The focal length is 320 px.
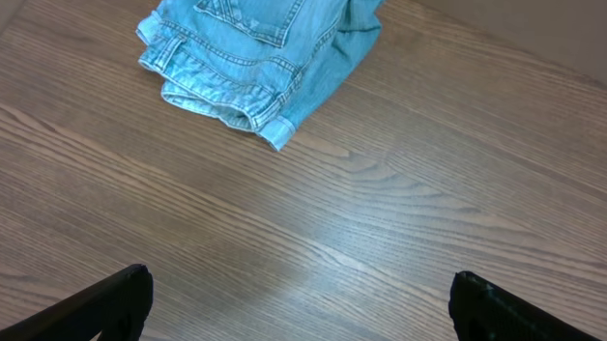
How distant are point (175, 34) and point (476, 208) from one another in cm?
43.2

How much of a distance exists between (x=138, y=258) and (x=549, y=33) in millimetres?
593

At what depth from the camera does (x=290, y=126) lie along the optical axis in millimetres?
378

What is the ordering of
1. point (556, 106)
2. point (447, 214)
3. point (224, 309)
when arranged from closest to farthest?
point (224, 309) → point (447, 214) → point (556, 106)

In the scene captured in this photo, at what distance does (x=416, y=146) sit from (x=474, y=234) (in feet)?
0.442

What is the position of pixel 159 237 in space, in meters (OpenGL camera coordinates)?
(-0.169, -0.078, -0.367)

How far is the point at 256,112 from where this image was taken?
32.8 cm

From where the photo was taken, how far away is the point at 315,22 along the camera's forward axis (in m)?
0.367

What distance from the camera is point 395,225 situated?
1.292 feet

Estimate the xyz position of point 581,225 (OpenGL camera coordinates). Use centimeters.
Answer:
(37.2, -7.4, -41.5)

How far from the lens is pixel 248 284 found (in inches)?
14.38

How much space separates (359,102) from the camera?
42.3cm

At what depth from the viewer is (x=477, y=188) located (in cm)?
41.3

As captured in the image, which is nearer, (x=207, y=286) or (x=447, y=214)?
(x=207, y=286)

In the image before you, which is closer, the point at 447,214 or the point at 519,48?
the point at 447,214

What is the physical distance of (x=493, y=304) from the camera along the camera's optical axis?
2.93 inches

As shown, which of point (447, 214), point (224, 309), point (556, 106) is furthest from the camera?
point (556, 106)

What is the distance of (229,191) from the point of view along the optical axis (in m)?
0.384

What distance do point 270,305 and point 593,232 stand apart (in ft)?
1.432

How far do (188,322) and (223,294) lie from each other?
0.157ft

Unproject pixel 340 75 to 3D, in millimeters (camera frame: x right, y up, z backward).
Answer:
(48, 123, -408)

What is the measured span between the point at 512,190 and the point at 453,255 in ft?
0.405

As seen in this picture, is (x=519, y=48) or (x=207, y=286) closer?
(x=207, y=286)
